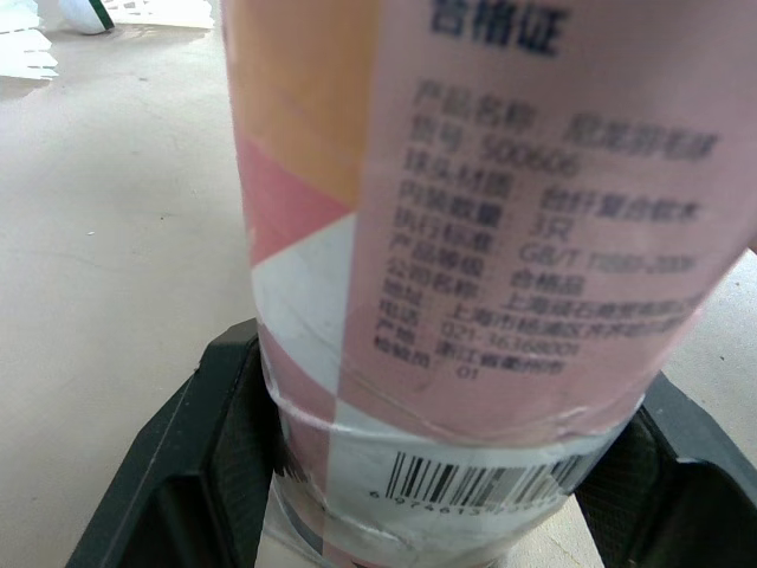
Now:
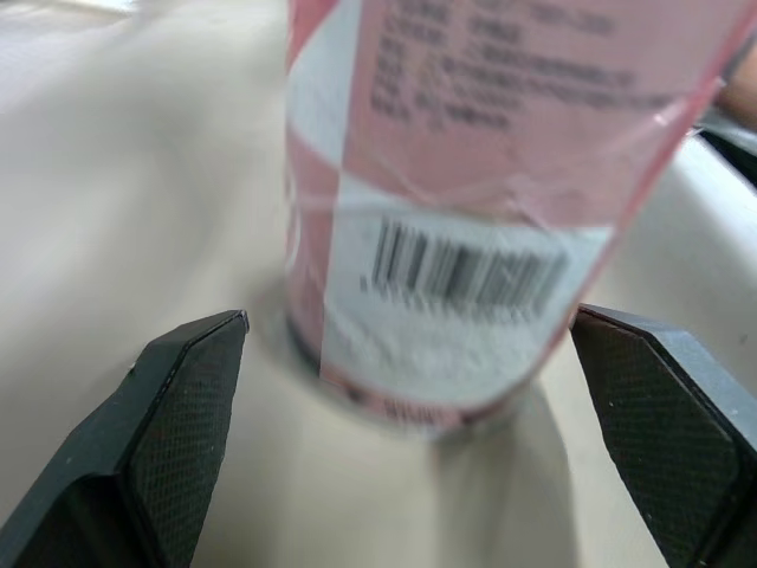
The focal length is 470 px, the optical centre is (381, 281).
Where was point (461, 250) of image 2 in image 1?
moved
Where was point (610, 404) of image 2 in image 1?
on the gripper
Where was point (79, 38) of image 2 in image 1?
out of view
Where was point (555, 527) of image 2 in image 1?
out of view
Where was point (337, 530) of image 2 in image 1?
out of view
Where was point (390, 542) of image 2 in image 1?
out of view
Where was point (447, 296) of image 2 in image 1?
moved
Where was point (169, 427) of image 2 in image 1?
on the gripper
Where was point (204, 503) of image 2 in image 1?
on the gripper
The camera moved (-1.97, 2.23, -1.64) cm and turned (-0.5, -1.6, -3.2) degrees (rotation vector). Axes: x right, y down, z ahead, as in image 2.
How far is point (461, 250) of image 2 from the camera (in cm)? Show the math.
Same point in image 1: it moved, so can't triangulate
Depth ≈ 5.4 cm
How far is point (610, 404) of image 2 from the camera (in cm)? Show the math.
Same point in image 1: it moves with the camera, so can't triangulate
Depth ≈ 8.0 cm
